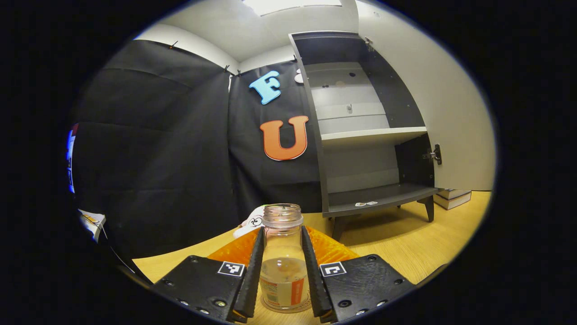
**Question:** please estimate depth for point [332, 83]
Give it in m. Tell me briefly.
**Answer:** Depth: 0.589 m.

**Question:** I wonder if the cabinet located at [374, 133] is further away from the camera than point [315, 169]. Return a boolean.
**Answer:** false

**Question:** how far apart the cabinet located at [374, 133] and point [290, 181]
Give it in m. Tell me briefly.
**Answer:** Just about 0.556 m.

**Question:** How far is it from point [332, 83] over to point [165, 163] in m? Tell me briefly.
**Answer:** My estimate is 0.954 m.

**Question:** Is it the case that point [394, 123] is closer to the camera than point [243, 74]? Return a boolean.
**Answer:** true

